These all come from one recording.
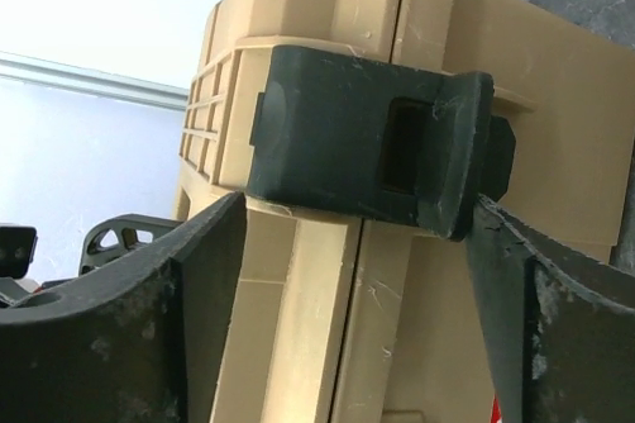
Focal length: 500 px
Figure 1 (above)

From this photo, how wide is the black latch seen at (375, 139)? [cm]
About 4.9 cm
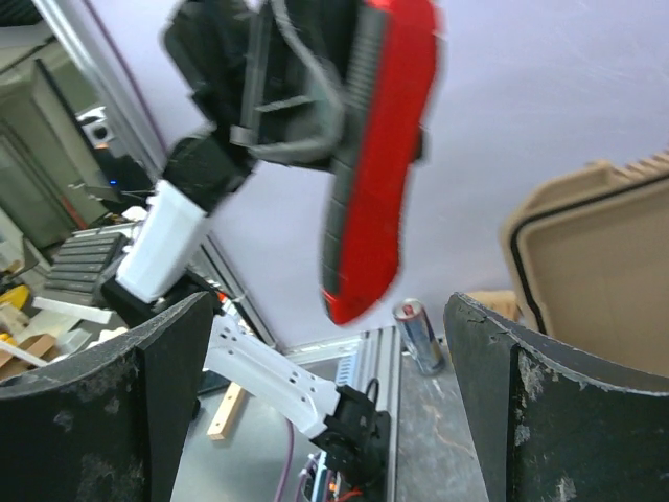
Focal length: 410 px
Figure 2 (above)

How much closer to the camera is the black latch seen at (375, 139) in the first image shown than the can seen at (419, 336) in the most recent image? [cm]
52.0 cm
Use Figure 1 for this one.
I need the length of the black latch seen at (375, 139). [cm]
About 7.7 cm
